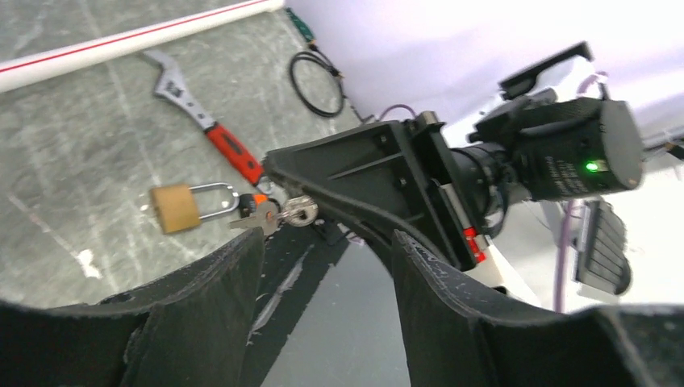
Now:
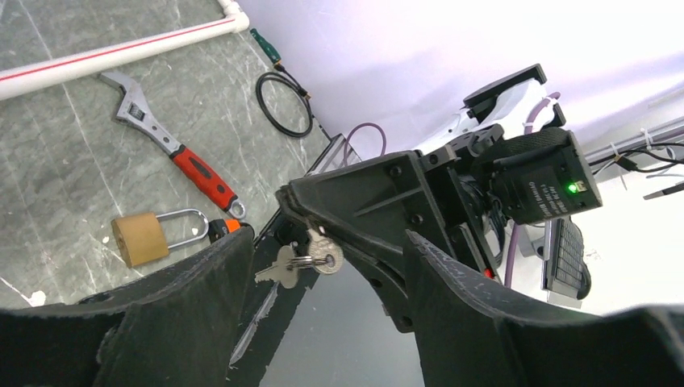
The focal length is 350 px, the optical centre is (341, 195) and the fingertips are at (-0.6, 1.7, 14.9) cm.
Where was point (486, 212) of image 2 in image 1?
[496, 183]
